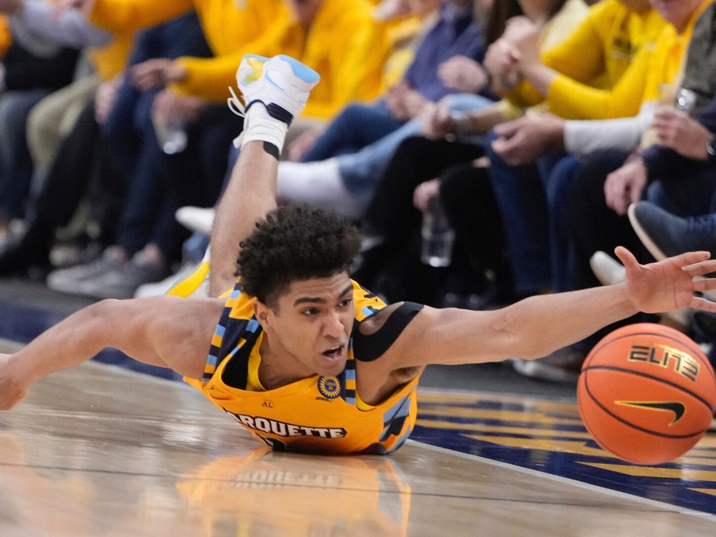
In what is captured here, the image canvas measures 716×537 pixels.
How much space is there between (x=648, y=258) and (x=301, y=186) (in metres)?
3.15

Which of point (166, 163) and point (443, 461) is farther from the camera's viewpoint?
point (166, 163)

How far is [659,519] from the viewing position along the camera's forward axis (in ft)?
16.7

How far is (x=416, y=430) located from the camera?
7919mm

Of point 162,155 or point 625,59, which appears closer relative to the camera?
point 625,59

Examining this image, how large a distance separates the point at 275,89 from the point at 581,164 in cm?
196

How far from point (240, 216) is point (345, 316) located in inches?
90.2

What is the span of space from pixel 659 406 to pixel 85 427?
5.51ft

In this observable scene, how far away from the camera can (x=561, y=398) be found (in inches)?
390

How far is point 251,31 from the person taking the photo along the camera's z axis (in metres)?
16.1

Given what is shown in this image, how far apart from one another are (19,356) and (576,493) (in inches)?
73.8

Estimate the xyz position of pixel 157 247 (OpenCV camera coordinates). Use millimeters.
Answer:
(-1426, -150, 16462)

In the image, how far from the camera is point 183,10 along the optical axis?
17525 millimetres

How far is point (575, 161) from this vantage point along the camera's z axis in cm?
1077

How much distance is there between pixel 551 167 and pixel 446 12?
257 centimetres

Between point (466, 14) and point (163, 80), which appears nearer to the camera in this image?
point (466, 14)

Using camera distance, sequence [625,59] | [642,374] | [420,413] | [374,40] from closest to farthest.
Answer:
[642,374]
[420,413]
[625,59]
[374,40]

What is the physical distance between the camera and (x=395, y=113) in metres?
13.1

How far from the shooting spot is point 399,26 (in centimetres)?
1550

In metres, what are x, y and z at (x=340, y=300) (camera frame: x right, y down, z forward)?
(-0.04, 0.08, 5.98)

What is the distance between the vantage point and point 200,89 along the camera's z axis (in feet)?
51.4

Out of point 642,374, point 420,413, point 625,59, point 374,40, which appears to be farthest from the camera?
point 374,40

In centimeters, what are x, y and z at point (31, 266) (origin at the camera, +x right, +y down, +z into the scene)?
(-276, -2, 1960)
